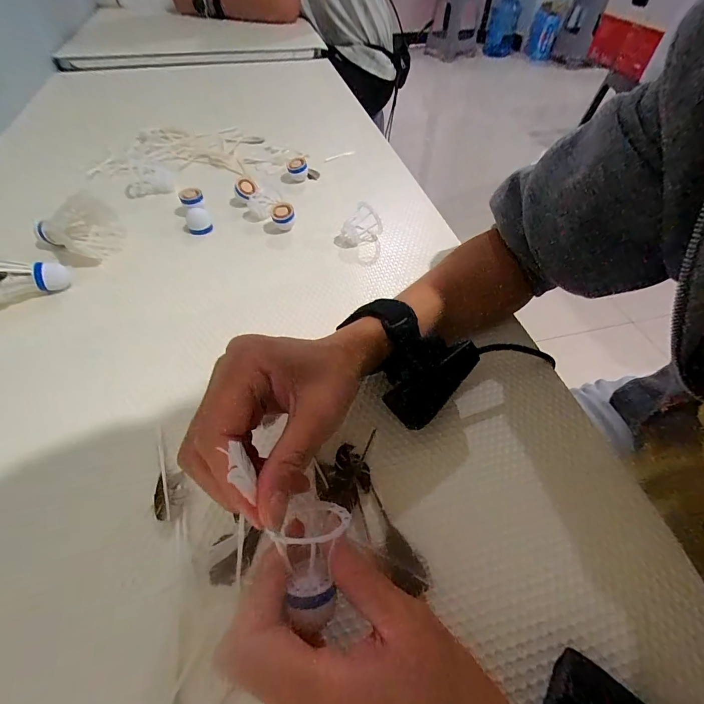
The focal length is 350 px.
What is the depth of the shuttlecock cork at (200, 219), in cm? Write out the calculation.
Endpoints: (199, 207), (199, 235)
Real size: about 3.3 cm
Apparent size = 235 - 207 = 28 px
Depth = focal length * real size / apparent size = 350 * 3.3 / 28 = 41.2 cm
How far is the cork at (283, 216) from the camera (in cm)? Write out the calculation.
Endpoints: (283, 202), (283, 230)
Real size: about 3.2 cm
Apparent size = 230 - 202 = 28 px
Depth = focal length * real size / apparent size = 350 * 3.2 / 28 = 40.0 cm
